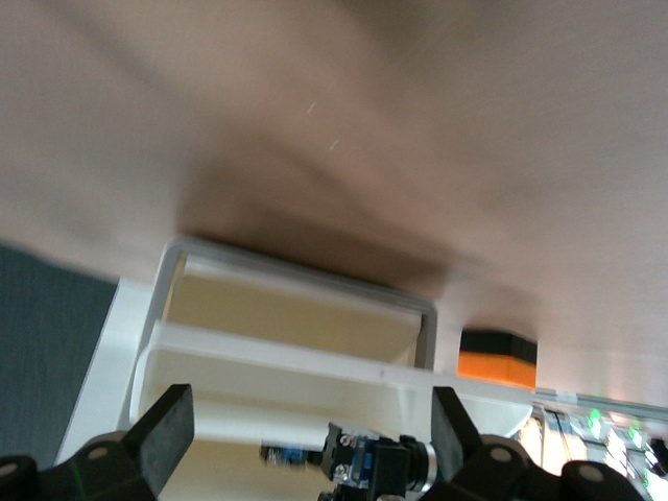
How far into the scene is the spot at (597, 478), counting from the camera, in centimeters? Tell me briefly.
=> Approximately 9.3 centimeters.
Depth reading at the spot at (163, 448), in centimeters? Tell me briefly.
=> Maybe 12.5 centimeters.
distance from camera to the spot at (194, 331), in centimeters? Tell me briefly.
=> Its depth is about 28.7 centimeters.
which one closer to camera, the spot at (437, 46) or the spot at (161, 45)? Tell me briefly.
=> The spot at (437, 46) is closer to the camera.
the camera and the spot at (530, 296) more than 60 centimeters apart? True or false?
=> false
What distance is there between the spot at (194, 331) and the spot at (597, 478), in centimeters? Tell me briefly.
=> Just about 25.3 centimeters.
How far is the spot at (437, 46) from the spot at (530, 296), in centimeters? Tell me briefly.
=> They're about 28.5 centimeters apart.
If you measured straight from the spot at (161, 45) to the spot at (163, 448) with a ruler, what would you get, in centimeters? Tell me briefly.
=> Around 13.8 centimeters, point to point.
